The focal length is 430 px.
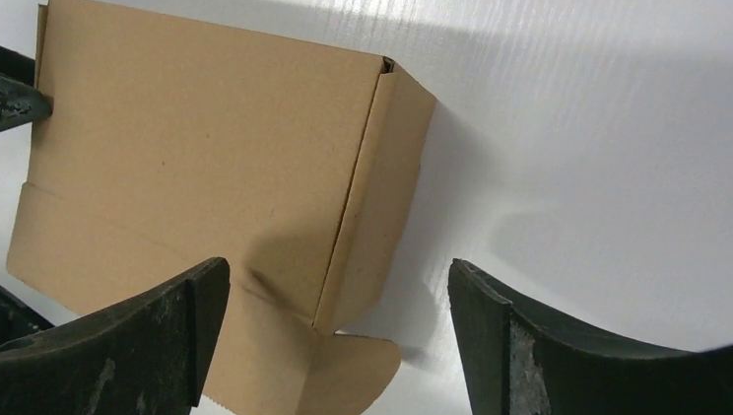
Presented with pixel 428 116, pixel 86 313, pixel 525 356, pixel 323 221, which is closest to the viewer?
pixel 525 356

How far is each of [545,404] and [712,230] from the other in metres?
0.113

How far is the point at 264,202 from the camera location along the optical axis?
151mm

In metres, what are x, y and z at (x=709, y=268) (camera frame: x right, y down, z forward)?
(0.115, 0.020, 0.144)

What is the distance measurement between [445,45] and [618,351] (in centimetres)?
13.6

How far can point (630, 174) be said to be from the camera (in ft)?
0.495

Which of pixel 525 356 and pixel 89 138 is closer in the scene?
pixel 525 356

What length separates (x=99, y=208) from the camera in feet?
0.609

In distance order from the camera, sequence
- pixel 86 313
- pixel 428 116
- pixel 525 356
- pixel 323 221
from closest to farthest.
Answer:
pixel 525 356, pixel 323 221, pixel 428 116, pixel 86 313

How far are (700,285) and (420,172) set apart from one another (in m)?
0.106

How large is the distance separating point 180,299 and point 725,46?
0.589 feet

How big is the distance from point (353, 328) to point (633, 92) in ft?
0.482

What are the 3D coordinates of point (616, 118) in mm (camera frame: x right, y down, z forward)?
(87, -31, 151)

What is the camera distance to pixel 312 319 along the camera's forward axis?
5.73 inches

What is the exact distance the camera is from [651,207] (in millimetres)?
149

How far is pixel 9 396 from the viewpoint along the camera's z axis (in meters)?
0.053

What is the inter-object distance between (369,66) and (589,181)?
9.0 centimetres

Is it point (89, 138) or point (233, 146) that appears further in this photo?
point (89, 138)

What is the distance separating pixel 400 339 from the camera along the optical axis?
0.632 feet

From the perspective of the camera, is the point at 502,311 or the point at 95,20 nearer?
the point at 502,311

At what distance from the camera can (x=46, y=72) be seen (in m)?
0.195

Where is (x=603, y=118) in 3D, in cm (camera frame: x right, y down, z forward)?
(8.3, -3.1, 15.3)

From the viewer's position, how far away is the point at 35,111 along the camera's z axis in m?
0.189
